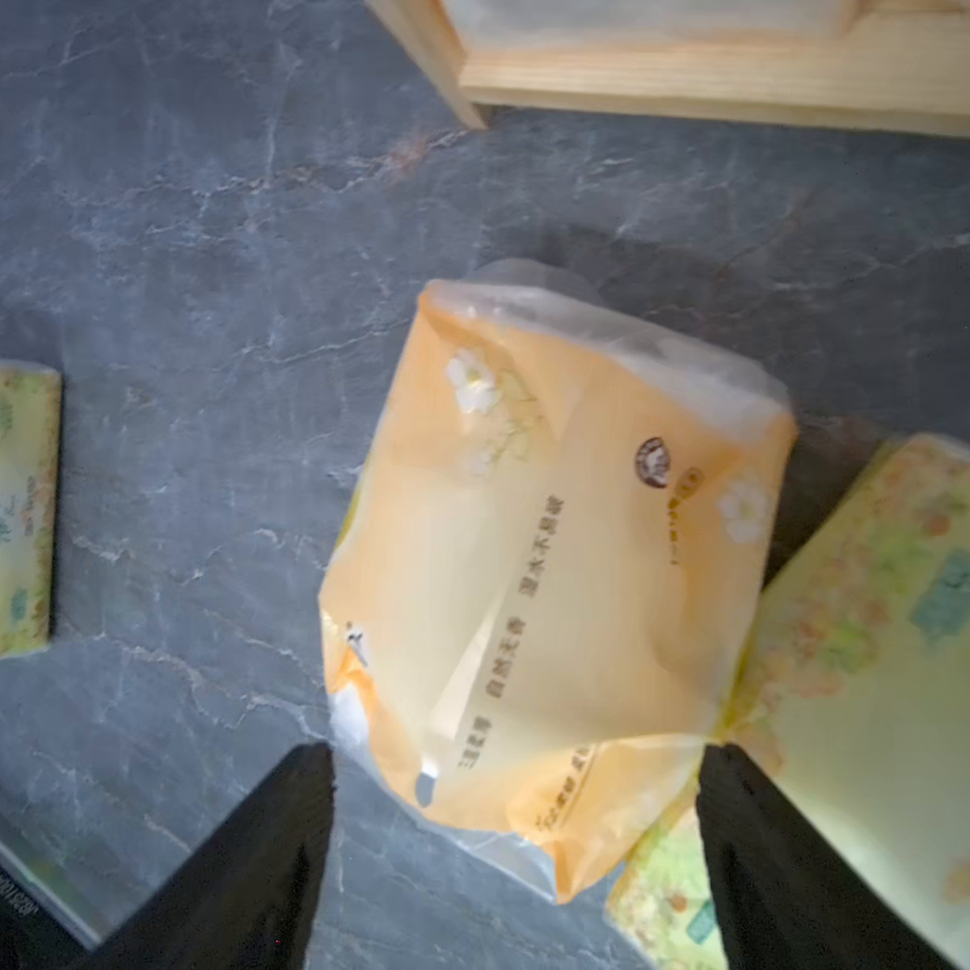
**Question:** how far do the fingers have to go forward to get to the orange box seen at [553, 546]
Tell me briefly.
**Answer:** 40 mm forward.

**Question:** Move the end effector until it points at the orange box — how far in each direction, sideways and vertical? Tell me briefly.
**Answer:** The offset is 5 mm right and 21 mm up.

